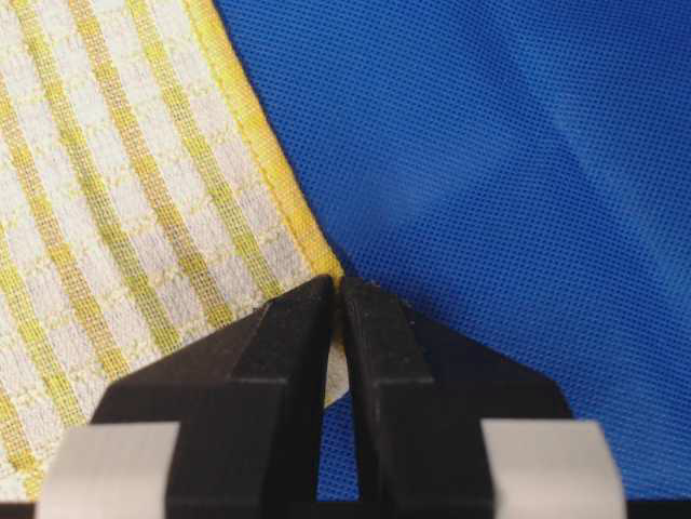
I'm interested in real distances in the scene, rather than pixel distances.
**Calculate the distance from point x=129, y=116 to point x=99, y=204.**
0.8in.

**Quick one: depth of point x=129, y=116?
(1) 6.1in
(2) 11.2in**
(1)

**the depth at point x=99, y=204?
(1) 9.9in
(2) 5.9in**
(2)

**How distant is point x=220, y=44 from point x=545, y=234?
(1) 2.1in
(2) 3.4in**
(2)

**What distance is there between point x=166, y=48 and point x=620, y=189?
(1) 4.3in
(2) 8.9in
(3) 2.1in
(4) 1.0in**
(1)

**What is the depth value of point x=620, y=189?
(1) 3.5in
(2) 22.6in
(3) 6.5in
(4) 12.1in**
(3)

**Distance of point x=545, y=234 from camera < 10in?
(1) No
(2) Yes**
(2)

